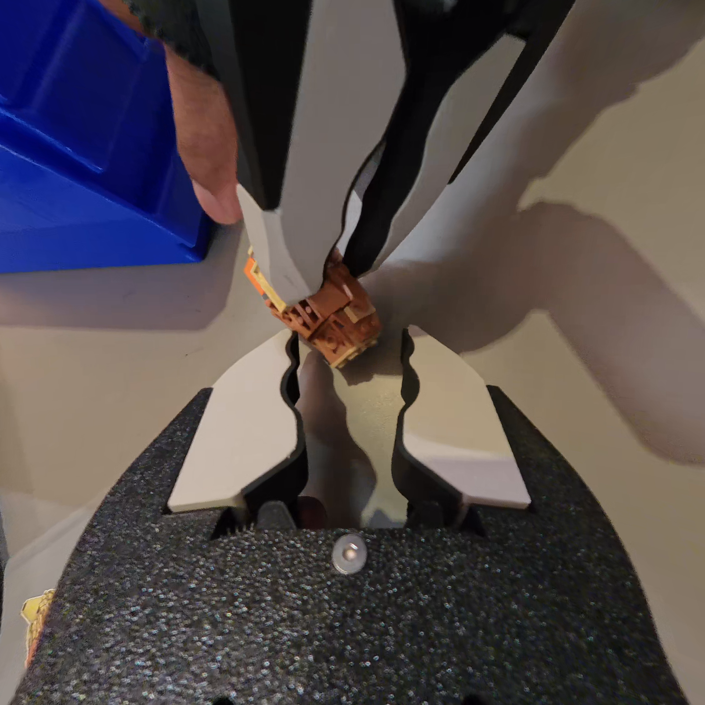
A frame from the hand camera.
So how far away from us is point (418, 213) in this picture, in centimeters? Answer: 11 centimeters
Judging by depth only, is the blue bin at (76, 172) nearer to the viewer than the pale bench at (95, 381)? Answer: yes
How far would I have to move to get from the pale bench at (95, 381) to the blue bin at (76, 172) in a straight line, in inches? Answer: 5 inches
